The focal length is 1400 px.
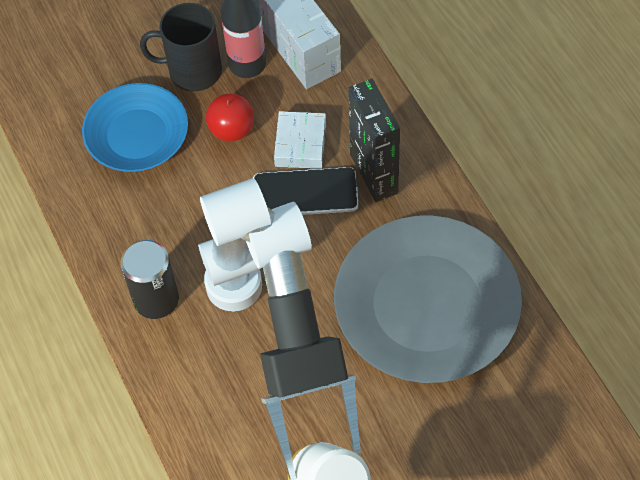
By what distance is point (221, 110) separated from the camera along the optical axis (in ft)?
6.857

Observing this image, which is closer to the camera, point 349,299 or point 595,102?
point 349,299

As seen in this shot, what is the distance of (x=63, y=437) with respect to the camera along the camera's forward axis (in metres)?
2.672

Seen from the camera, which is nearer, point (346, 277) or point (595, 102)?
point (346, 277)

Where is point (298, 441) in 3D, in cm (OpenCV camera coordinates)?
(-2.9, 27.4, 190.1)

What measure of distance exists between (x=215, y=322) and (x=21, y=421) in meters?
0.849

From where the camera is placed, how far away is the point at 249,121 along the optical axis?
2103 millimetres

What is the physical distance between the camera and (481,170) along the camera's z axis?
293.1cm

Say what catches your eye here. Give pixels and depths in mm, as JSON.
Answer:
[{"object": "plate", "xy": [135, 127], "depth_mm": 2154}]

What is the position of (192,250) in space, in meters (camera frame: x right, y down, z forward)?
(-0.187, 0.015, 2.051)

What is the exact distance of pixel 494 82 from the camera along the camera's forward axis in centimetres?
303.9

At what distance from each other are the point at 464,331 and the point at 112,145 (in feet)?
2.008

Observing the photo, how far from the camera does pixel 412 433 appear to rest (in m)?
1.901

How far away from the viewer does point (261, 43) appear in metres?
2.148

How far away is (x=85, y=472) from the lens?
2636mm

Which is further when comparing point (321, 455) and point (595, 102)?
point (595, 102)

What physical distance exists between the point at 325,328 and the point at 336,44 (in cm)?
44.8

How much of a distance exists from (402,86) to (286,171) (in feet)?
0.781
